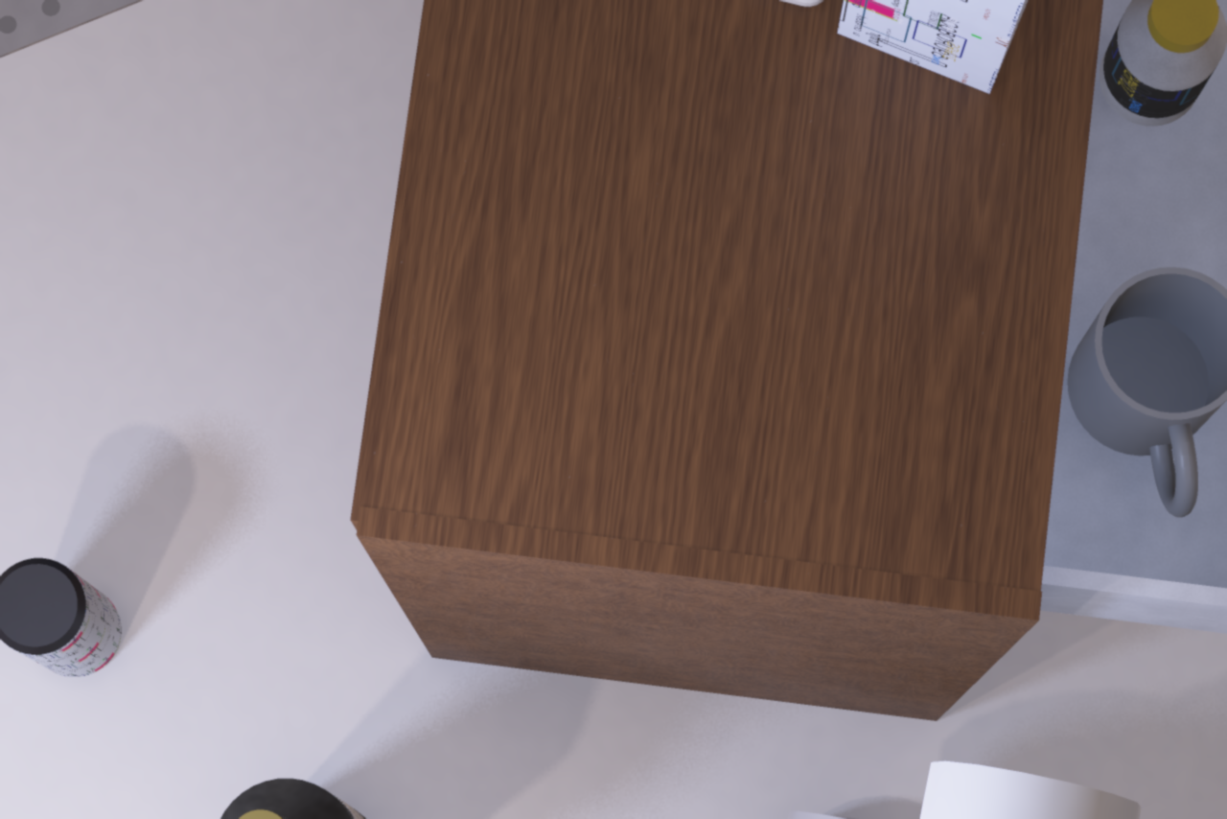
[request] How far does the can at 57,618 lie from the point of view of this shot? (Unit: metres)
[reply] Roughly 1.83 metres.
[request] Of the bottle at 1162,58 and the surface at 397,606, which has the smaller depth?
[reply] the bottle at 1162,58
[request] Identify whichever of the surface at 731,259 and the surface at 32,0 lies farther from the camera.
[reply] The farther one is the surface at 32,0.
[request] Under 1 metre from the camera, the mug at 1158,371?
[reply] Nope.
[request] depth of the surface at 58,623
(Unit: metres)
[reply] 1.83 metres or so.
[request] What is the distance between the camera and the surface at 77,640? (Unit: metres)
[reply] Close to 1.84 metres.
[request] distance from camera to the surface at 760,401? (Unit: metres)
[reply] About 1.46 metres.
